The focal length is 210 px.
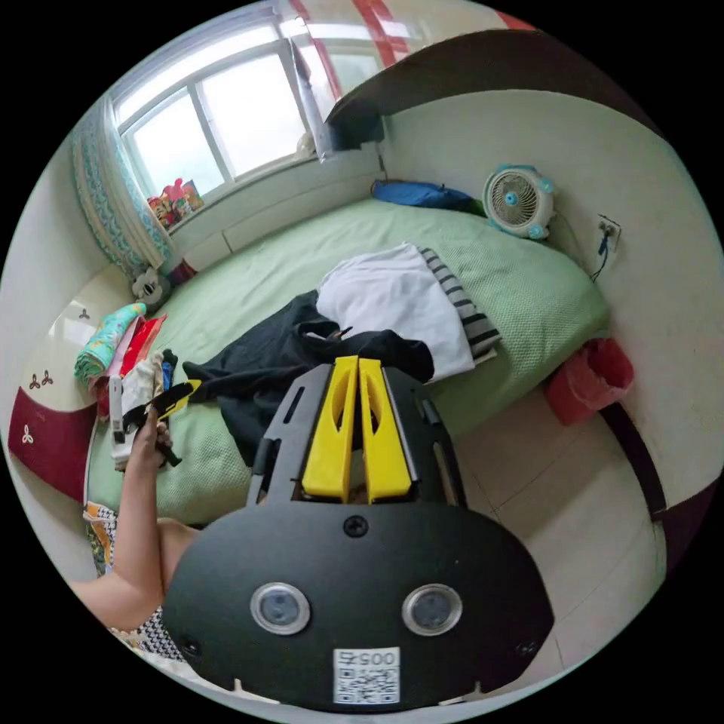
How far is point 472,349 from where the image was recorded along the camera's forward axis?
327mm

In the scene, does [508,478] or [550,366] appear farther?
[508,478]

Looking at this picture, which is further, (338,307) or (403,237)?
(403,237)

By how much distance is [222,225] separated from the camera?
115.9 centimetres

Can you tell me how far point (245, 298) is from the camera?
709 millimetres

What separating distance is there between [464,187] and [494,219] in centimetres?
38.0

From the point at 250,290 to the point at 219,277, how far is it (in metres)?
0.555

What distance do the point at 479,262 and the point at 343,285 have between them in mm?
389

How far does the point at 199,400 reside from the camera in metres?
0.446

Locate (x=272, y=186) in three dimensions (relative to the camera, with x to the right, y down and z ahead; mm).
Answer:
(-665, -1291, 1108)

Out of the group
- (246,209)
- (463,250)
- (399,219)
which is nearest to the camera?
(463,250)

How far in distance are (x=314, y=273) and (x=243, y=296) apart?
318 millimetres

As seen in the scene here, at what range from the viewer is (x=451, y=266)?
1.687 feet

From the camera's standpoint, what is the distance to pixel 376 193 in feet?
3.919

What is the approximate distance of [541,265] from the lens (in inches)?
17.54

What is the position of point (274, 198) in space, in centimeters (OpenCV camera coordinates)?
(-66.4, -122.3, 117.5)

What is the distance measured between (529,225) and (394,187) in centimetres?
90.8

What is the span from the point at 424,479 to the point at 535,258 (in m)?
0.746

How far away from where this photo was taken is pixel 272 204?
1.201m

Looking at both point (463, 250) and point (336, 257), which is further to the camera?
point (336, 257)

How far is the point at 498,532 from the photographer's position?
1.58 inches

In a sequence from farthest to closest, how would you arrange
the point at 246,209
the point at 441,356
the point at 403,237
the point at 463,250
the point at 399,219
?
1. the point at 246,209
2. the point at 399,219
3. the point at 403,237
4. the point at 463,250
5. the point at 441,356

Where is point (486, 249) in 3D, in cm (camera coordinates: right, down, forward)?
(37.7, -36.2, 53.2)
